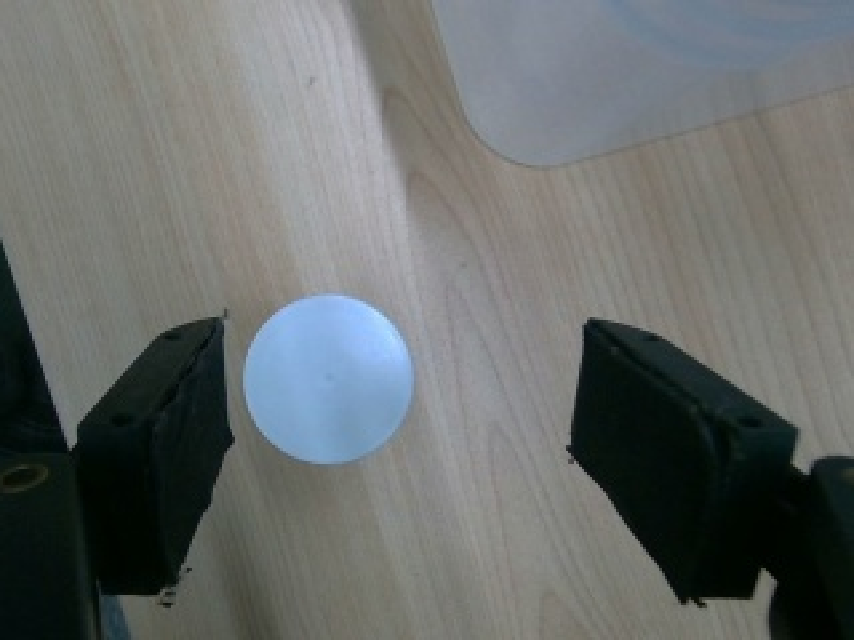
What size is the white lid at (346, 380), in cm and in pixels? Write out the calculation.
Actual size ≈ 3.9 cm
Edges: (244, 380), (412, 380)
Apparent size = 412 - 244 = 168 px
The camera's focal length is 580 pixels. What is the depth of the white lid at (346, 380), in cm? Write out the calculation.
Depth = focal length * actual size / apparent size = 580 * 3.9 / 168 = 13.5 cm
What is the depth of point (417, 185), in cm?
19.2
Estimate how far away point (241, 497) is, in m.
0.187
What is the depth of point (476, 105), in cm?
19.3
